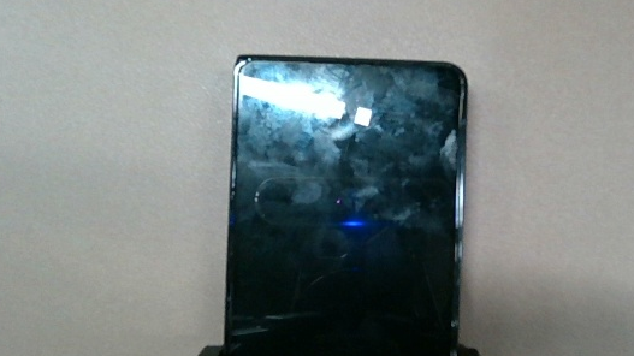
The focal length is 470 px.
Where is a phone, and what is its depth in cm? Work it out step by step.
Position in the image: (349, 164)
Opposite edges: (227, 269), (458, 276)
Apparent size = √((458 - 227)² + (276 - 269)²) = 231 px
Real size ≈ 6.8 cm
Depth = focal length × real size / apparent size = 470 × 6.8 / 231 = 13.8 cm
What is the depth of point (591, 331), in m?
0.15
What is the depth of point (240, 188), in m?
0.14
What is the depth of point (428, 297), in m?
0.14
